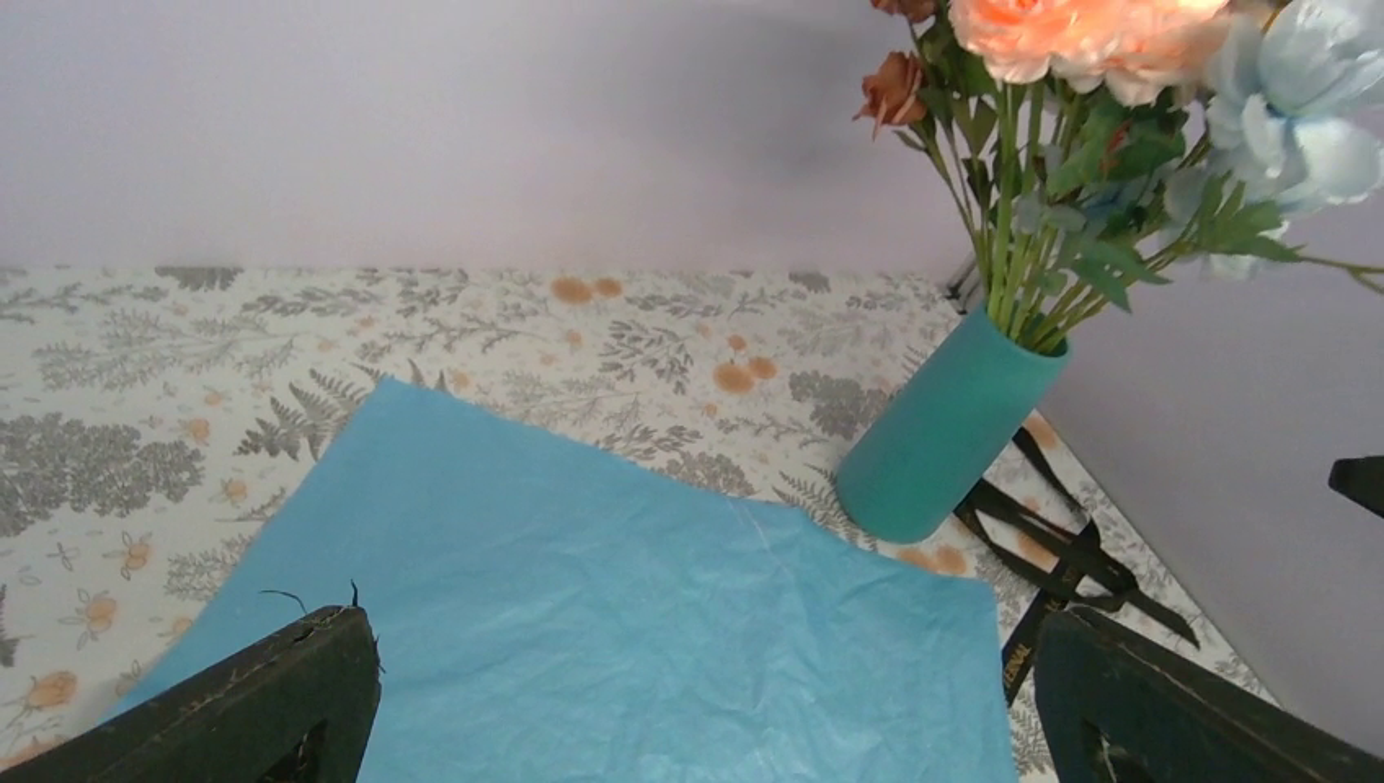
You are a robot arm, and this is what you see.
[INFO] the blue paper camera range (millimeters): 481
[INFO] object width the teal vase (millimeters): 84
[INFO] d(the blue paper @ (637,628), the teal vase @ (924,452)) (millimeters): 249
[INFO] the teal vase depth (millimeters): 536
